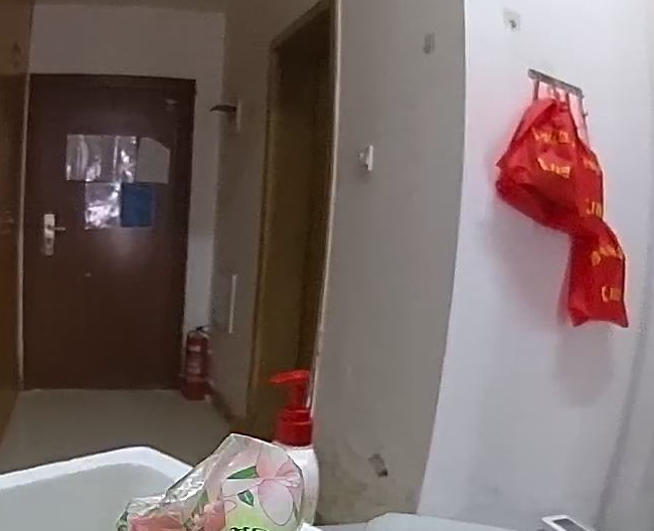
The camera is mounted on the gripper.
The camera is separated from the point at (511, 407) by 164 cm.
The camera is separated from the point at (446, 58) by 161 cm.
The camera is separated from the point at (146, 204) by 383 cm.
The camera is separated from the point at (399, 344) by 176 cm.
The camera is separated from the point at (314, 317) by 244 cm.
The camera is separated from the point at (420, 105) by 174 cm.
